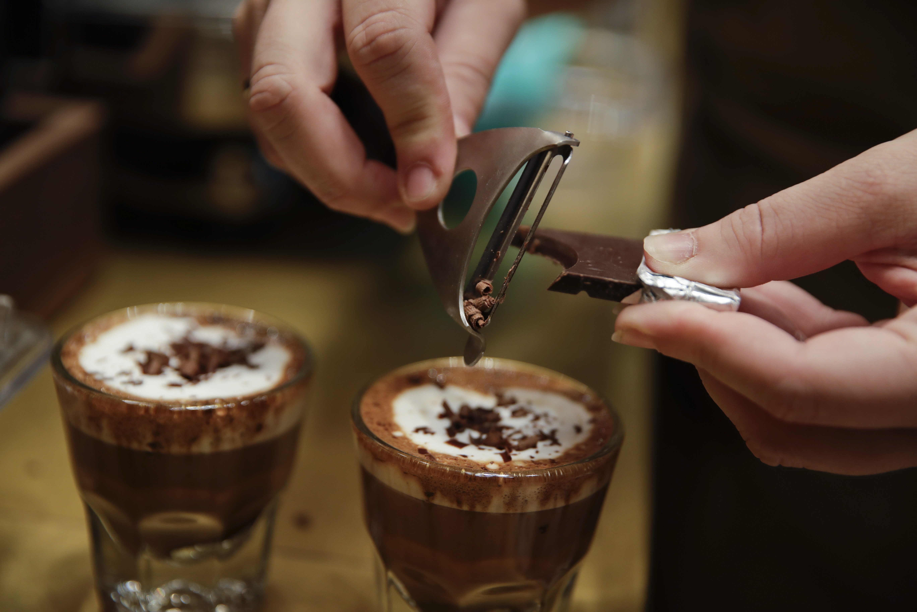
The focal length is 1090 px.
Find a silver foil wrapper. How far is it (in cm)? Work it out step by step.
Position in the image: (683, 288)
Opposite edges: (636, 273), (738, 306)
Apparent size = sqrt((738 - 636)**2 + (306 - 273)**2) = 107 px
Actual size ~ 2.6 cm
Distance = focal length * actual size / apparent size = 1090 * 2.6 / 107 = 26.5 cm
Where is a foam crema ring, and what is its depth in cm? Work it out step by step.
Position in the image: (465, 448)
Opposite edges: (353, 424), (619, 448)
Apparent size = sqrt((619 - 353)**2 + (448 - 424)**2) = 267 px
Actual size ~ 7.6 cm
Distance = focal length * actual size / apparent size = 1090 * 7.6 / 267 = 31.0 cm
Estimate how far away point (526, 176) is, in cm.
29.1
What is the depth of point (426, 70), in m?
0.300
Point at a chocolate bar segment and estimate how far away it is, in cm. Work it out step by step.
Position in the image: (589, 261)
Opposite edges: (514, 238), (639, 279)
Apparent size = sqrt((639 - 514)**2 + (279 - 238)**2) = 132 px
Actual size ~ 3.5 cm
Distance = focal length * actual size / apparent size = 1090 * 3.5 / 132 = 28.9 cm
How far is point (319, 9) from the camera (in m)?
0.322
